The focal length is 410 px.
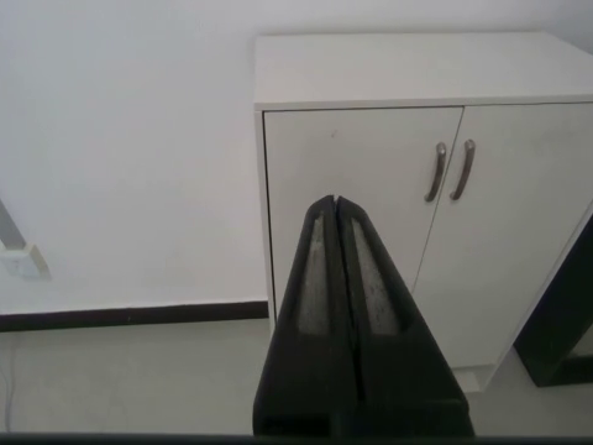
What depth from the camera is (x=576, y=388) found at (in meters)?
1.128

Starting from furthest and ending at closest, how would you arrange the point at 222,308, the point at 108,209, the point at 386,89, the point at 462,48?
1. the point at 222,308
2. the point at 108,209
3. the point at 462,48
4. the point at 386,89

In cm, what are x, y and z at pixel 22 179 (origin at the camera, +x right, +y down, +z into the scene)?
(-60.9, -9.5, 90.8)

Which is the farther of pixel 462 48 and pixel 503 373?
pixel 503 373

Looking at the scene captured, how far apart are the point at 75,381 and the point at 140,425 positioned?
0.785 ft

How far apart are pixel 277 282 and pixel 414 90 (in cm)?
37.3

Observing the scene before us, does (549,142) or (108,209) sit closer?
(549,142)

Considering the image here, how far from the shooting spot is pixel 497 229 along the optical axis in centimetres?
69.4

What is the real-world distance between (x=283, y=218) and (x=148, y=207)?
496mm

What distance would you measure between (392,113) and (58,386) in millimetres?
1142

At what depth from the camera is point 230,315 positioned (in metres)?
1.247

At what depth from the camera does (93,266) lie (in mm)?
1089

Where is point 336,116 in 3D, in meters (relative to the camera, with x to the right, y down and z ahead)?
(0.052, -0.136, 0.523)

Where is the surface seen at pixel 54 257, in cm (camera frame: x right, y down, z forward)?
(-62.9, 9.2, 105.9)

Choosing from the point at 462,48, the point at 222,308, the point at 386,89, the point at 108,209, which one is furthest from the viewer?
the point at 222,308

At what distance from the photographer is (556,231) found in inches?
28.03

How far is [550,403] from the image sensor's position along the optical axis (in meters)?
1.100

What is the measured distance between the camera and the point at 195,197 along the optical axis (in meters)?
0.972

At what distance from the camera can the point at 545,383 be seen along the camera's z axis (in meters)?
1.093

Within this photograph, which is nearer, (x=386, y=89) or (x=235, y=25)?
(x=386, y=89)

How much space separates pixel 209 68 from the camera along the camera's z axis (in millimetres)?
787

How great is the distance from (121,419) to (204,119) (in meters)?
0.805

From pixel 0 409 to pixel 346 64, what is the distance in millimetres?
1218
